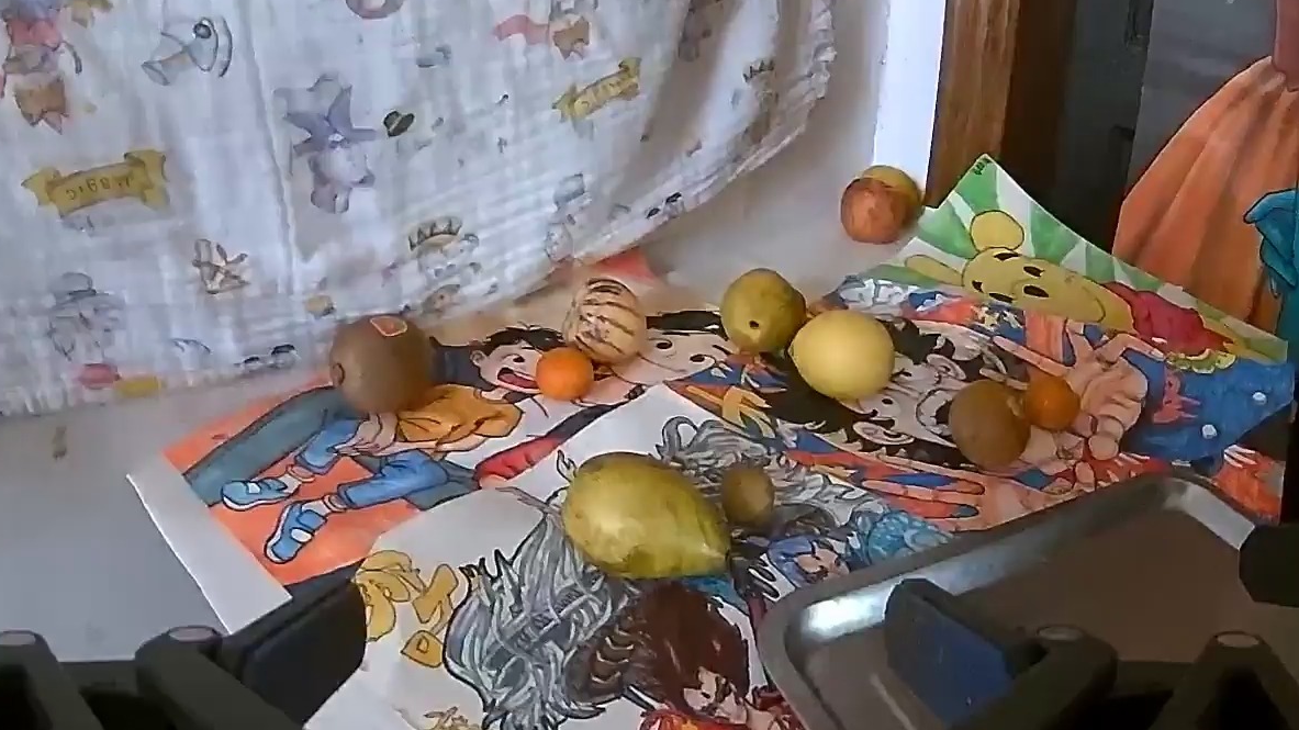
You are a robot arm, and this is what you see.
Q: How wide is the pale yellow fruit at (x=840, y=351), for grasping purposes?
1) 0.9 inches
2) 2.5 inches
3) 4.2 inches
4) 1.5 inches
A: 2
Q: Would a ruler show the dark brown fruit at (x=383, y=361) as wider than 1 inch?
1) No
2) Yes
A: 2
Q: Please work out how wide the striped round fruit at (x=603, y=322) is.
1) 1.0 inches
2) 1.9 inches
3) 0.5 inches
4) 3.9 inches
A: 2
Q: In this picture, how far from the camera is the dark brown fruit at (x=383, y=361)?
1) 9.0 inches
2) 17.3 inches
A: 2
